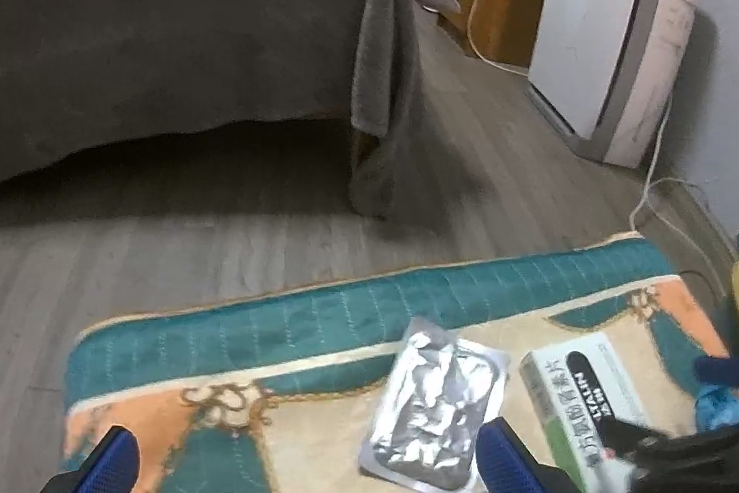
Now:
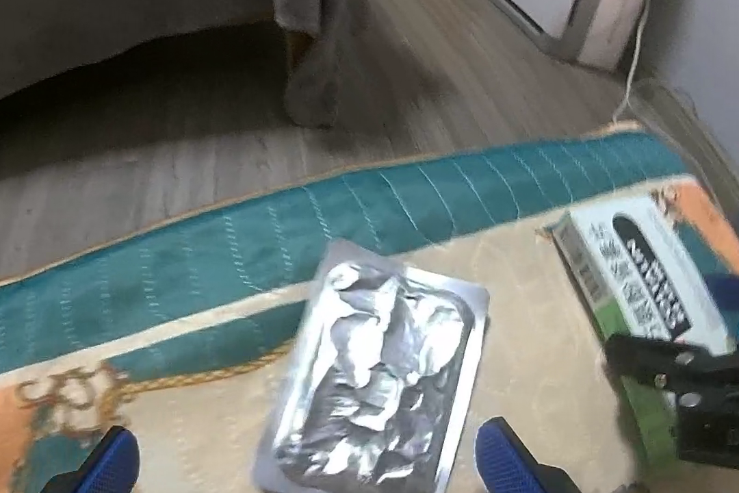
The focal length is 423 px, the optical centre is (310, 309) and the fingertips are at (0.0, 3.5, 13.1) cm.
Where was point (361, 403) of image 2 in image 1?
[428, 417]
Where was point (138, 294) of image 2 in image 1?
[279, 337]
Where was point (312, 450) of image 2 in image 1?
[396, 445]
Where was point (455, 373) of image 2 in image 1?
[485, 404]
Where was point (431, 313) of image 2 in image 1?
[473, 367]
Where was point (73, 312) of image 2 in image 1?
[229, 344]
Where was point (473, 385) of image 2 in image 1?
[495, 413]
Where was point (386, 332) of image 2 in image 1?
[445, 376]
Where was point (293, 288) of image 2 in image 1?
[387, 345]
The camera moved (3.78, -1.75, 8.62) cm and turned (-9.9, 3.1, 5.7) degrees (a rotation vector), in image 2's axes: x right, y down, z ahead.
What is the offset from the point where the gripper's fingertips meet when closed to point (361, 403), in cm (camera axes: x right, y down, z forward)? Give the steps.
In image 1: (428, 417)
Lens distortion: too large to triangulate
Estimated depth ~ 13.8 cm
Right of the camera = (x - centre x) * depth / focal length = (361 - 310) * 13.8 / 423 = 1.7 cm
Down from the camera = (y - centre y) * depth / focal length = (403 - 309) * 13.8 / 423 = 3.1 cm
Offset = (right, down, depth) - fingertips = (1.7, 3.1, 13.8) - (0.0, 3.5, 13.1) = (1.7, -0.4, 0.7) cm
Between the fingers? maybe
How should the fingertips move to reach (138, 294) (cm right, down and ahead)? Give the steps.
In image 1: (279, 337)
Lens distortion: too large to triangulate
Estimated depth ~ 15.9 cm
Right of the camera ~ -6.9 cm
Down from the camera ~ -0.6 cm
Offset = (right, down, depth) - fingertips = (-6.9, -0.6, 15.9) - (0.0, 3.5, 13.1) = (-6.9, -4.1, 2.8) cm
Between the fingers? no
